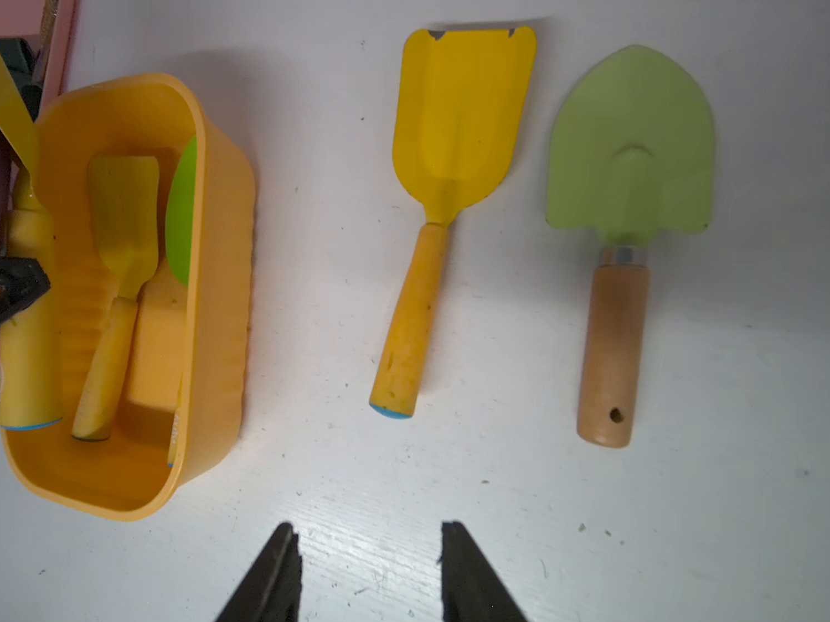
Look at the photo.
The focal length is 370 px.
The big yellow shovel located at (454,144), left of the hand or right of it?
Answer: right
L/R offset to the pale green shovel located at (629,166) from the tips?
Answer: right by 5.1 inches
What left/right and up/down correction puts the small yellow shovel located at (118,242) dead ahead of the jaws?
Answer: left by 7.4 inches and up by 0.7 inches
Tell me whether the bright green blade sits left of the fingers.
Answer: yes
If I want the jaws centered on the big yellow shovel located at (454,144) vertically in the wrist view, how far up or down do I go?
Answer: up by 3.2 inches
Does the robot need to move its hand up or down, as its camera sees things, to point at the pale green shovel located at (629,166)?
Answer: up
